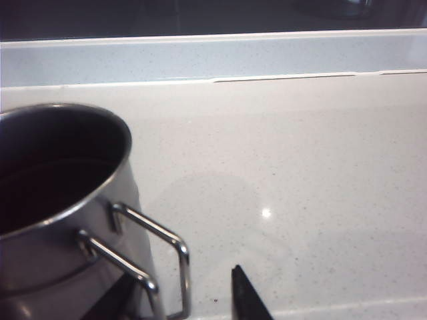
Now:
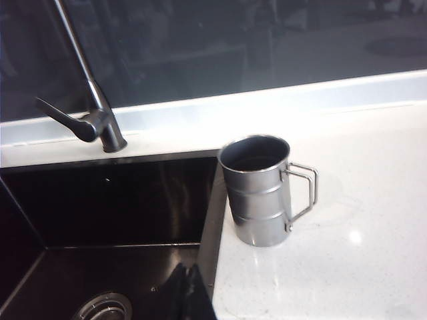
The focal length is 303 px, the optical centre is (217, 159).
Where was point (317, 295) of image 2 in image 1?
out of view
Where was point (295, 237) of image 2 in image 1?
out of view
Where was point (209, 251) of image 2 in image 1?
out of view
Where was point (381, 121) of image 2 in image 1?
[315, 96]
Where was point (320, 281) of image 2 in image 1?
out of view
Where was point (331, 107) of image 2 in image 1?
[248, 71]
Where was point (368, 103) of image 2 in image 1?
[298, 69]
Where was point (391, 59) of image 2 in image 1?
[332, 8]
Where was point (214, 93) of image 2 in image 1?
[69, 33]
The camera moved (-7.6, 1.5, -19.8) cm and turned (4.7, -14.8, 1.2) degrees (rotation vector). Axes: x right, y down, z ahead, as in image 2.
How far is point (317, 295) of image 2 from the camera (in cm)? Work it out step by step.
Match in image 1: out of view, so can't triangulate
Depth by eye: about 28.4 cm
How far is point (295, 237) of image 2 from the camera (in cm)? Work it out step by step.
Match in image 1: out of view, so can't triangulate
Depth by eye: about 34.6 cm
